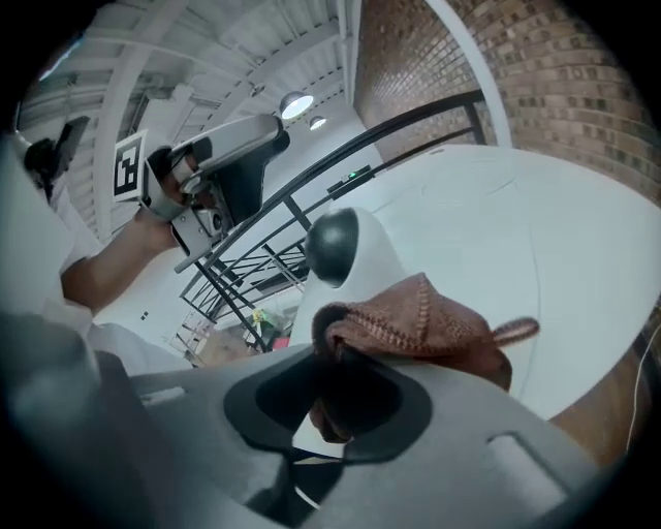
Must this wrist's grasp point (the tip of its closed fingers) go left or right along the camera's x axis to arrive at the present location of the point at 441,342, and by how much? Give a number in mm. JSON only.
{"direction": "right", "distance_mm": 73}

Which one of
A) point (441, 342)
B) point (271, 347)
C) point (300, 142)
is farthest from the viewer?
point (300, 142)

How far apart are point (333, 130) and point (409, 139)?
3.411m

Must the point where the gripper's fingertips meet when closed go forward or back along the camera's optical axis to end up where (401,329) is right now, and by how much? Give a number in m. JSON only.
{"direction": "back", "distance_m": 0.021}

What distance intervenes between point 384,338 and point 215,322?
11.953 feet

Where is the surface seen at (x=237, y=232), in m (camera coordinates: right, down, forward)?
(-0.838, -0.285, 1.241)

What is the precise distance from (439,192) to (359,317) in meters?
0.306

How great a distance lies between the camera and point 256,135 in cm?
10.1

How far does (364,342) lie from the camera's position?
0.303 feet

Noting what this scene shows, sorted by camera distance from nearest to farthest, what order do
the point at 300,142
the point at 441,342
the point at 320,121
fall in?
1. the point at 441,342
2. the point at 320,121
3. the point at 300,142

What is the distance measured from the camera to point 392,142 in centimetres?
283.0

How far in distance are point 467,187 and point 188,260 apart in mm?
431

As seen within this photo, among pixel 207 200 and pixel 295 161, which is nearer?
pixel 207 200

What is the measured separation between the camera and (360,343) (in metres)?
0.094

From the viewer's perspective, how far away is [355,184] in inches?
38.21

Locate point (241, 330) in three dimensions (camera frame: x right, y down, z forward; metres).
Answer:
(-1.369, 0.982, 2.064)

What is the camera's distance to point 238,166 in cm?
14.5

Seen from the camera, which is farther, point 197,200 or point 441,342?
point 197,200

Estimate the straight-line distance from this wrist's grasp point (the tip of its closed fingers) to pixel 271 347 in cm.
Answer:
155.4

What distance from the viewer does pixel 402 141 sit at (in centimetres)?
233.3

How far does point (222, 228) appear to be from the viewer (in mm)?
165

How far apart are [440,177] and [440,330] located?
1.261 feet

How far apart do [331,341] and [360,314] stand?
2.7 centimetres

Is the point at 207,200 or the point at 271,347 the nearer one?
the point at 207,200

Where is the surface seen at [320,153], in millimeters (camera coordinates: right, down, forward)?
(-377, -3784, 4610)

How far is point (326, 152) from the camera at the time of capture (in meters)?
4.603

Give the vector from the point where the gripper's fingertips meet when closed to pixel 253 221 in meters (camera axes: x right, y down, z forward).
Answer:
(-0.628, -0.407, 1.058)
